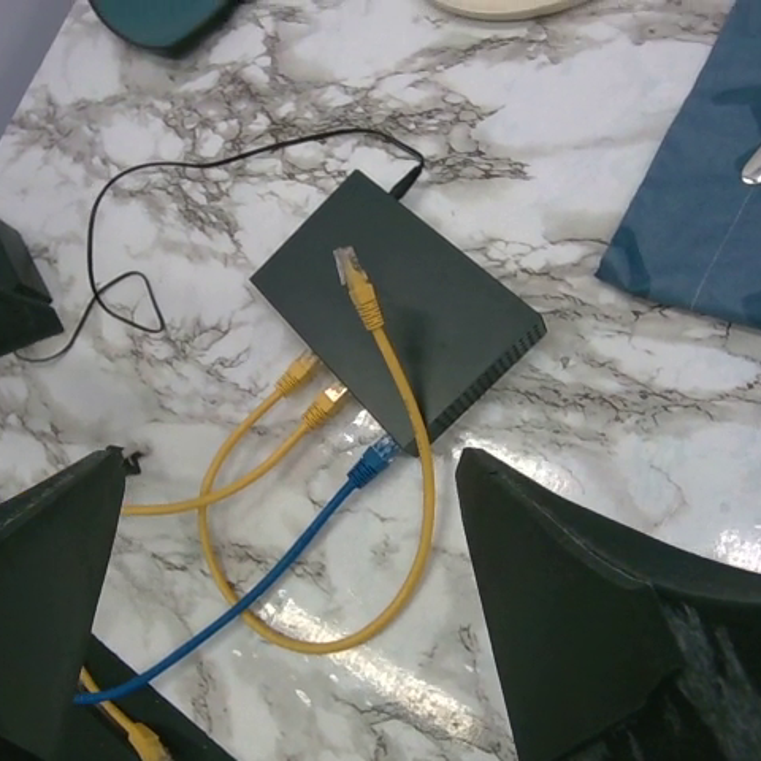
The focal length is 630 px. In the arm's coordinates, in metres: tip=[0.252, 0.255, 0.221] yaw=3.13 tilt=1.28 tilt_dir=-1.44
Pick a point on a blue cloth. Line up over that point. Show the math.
Blue cloth: at (711, 244)
Going straight down, the gripper lands at: (475, 553)
Gap right in the picture ≈ 0.134 m
Gap up in the picture ≈ 0.138 m
Picture right, in the arm's axes = (cos(yaw), sin(yaw)) = (cos(3.13), sin(3.13)) = (-1.000, 0.012)
Picture up, in the arm's axes = (-sin(yaw), cos(yaw)) = (-0.012, -1.000)
Move = gap right * picture right + gap up * picture up = 0.134 * (-1.000, 0.012) + 0.138 * (-0.012, -1.000) = (-0.136, -0.136) m
New position = tip + move = (0.252, 0.255) + (-0.136, -0.136) = (0.116, 0.119) m
Length of the move = sqrt((-0.136)^2 + (-0.136)^2) = 0.192 m
Lined up before the move (within 0.02 m)? 0.192 >= 0.02, so no
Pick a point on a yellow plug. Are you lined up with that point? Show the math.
Yellow plug: at (333, 397)
Going straight down, the gripper lands at: (475, 553)
Gap right in the picture ≈ -0.069 m
Gap up in the picture ≈ 0.091 m
Picture right, in the arm's axes = (cos(yaw), sin(yaw)) = (cos(3.13), sin(3.13)) = (-1.000, 0.012)
Picture up, in the arm's axes = (-sin(yaw), cos(yaw)) = (-0.012, -1.000)
Move = gap right * picture right + gap up * picture up = -0.069 * (-1.000, 0.012) + 0.091 * (-0.012, -1.000) = (0.068, -0.092) m
New position = tip + move = (0.252, 0.255) + (0.068, -0.092) = (0.320, 0.163) m
Length of the move = sqrt(0.068^2 + (-0.092)^2) = 0.114 m
Lined up (within 0.02 m)? 0.114 >= 0.02, so no
